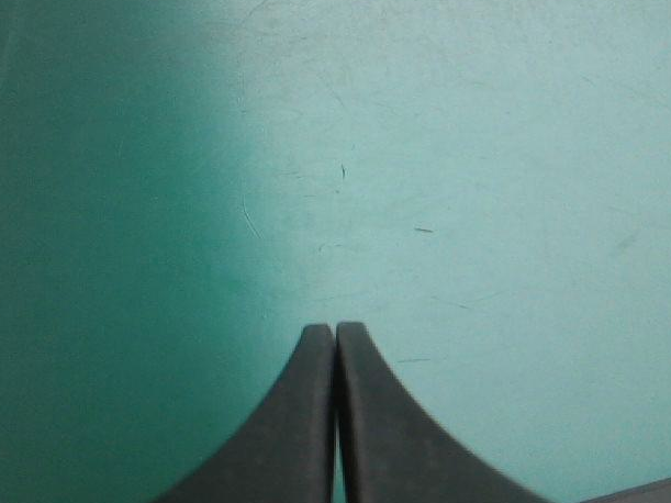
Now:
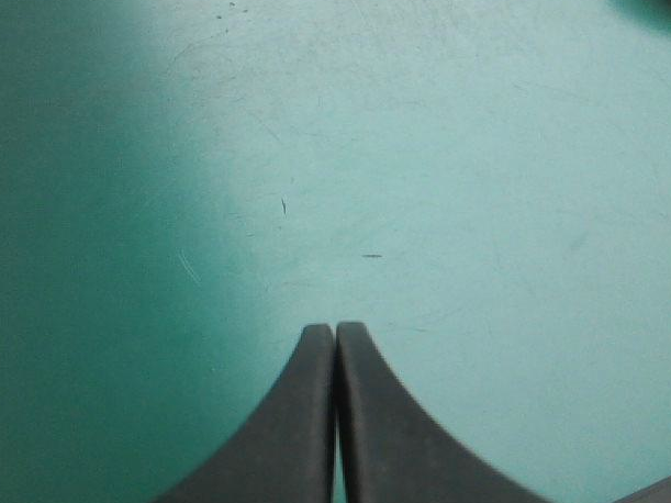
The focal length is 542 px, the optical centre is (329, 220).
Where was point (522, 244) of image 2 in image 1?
[571, 236]
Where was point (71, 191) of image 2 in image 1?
[144, 132]
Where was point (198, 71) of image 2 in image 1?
[271, 28]
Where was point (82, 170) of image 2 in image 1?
[155, 113]
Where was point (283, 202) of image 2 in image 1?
[343, 168]
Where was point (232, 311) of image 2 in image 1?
[286, 265]
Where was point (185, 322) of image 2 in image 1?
[241, 270]
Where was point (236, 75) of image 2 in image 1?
[308, 35]
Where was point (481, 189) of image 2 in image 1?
[538, 178]
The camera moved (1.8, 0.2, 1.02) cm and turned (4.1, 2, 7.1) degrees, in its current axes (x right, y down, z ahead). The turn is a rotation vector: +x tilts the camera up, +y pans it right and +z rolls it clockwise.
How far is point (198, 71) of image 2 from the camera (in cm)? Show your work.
Same point in image 1: (271, 28)
Lens distortion: small
With the camera's turn undone = (271, 28) rotated by (-4.1, -2, -7.1) degrees = (233, 79)
Disparity in x = 233 − 198 = 35 px
Pixels from centre = 233 − 329 = -96 px
Depth = (focal length × move right − pixels from centre × move ahead) ÷ disparity = (542 × 1.8 − (-96) × 1.02) ÷ 35 = (975.6 − (-97.92)) ÷ 35 = 1073.52 ÷ 35 = 30.7 cm
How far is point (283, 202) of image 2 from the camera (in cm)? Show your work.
Same point in image 1: (343, 168)
Lens distortion: small
With the camera's turn undone = (343, 168) rotated by (-4.1, -2, -7.1) degrees = (320, 207)
Disparity in x = 320 − 283 = 37 px
Pixels from centre = 320 − 329 = -9 px
Depth = (focal length × move right − pixels from centre × move ahead) ÷ disparity = (542 × 1.8 − (-9) × 1.02) ÷ 37 = (975.6 − (-9.18)) ÷ 37 = 984.78 ÷ 37 = 26.6 cm
